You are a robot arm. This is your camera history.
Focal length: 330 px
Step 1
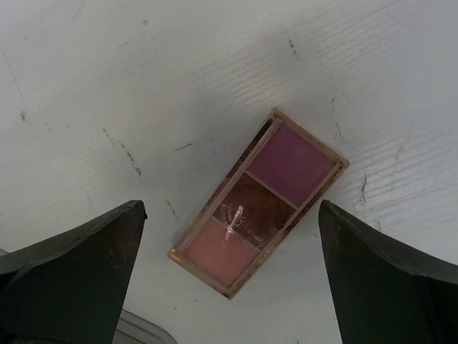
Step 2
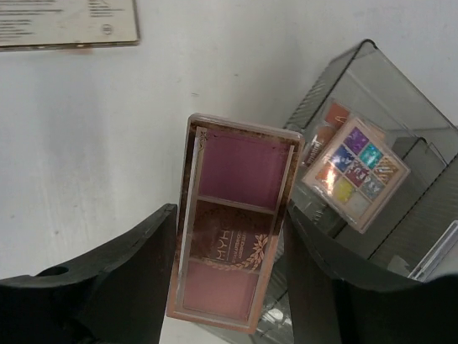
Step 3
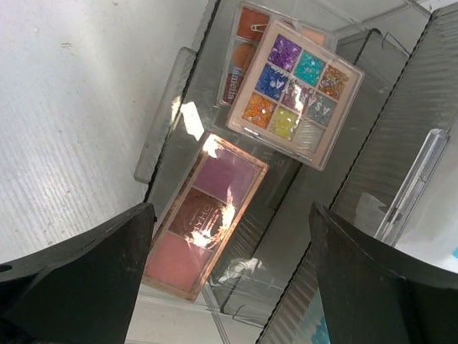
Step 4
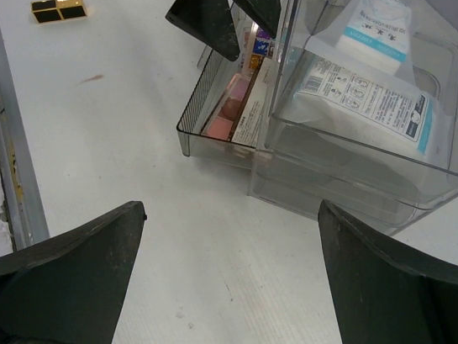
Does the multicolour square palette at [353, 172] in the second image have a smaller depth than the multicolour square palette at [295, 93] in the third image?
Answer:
no
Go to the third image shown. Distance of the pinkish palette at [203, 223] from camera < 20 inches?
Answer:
yes
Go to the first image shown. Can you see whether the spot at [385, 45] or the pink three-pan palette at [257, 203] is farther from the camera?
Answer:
the pink three-pan palette at [257, 203]
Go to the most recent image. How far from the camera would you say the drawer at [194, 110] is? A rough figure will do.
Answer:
14 inches
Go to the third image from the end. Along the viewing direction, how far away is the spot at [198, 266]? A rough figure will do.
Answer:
6 inches
